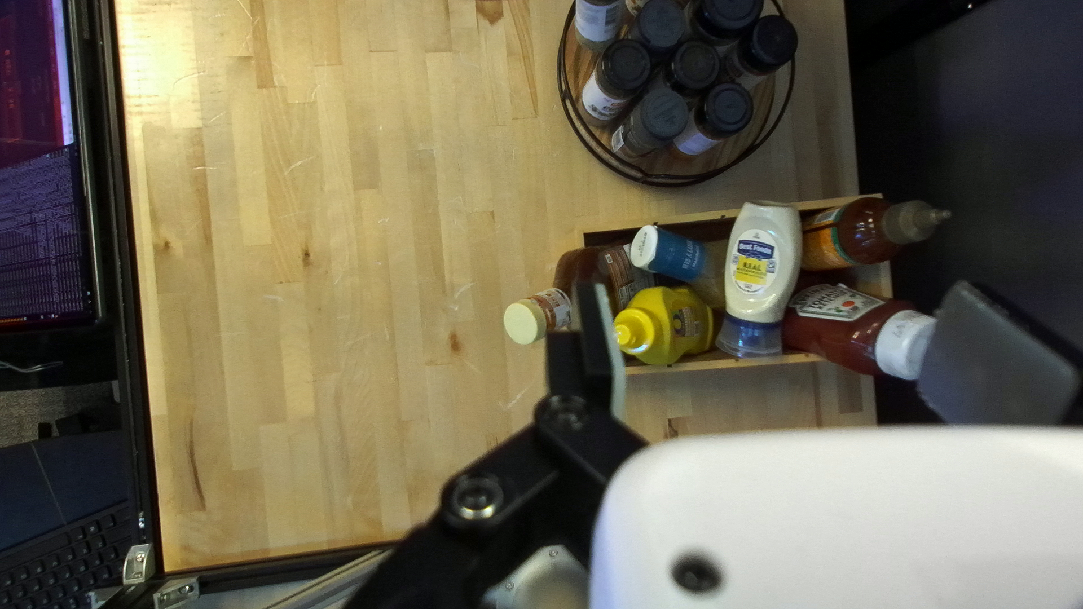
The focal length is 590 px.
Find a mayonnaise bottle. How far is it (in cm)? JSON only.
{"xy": [765, 237], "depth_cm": 50.9}
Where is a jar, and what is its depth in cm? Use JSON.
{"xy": [720, 119], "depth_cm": 50.8}
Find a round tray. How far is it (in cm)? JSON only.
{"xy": [663, 168], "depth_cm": 61.6}
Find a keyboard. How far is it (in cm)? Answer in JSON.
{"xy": [62, 565], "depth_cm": 74.6}
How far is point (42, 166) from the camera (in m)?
0.59
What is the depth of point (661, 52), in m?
0.50
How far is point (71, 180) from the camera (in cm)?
56.9
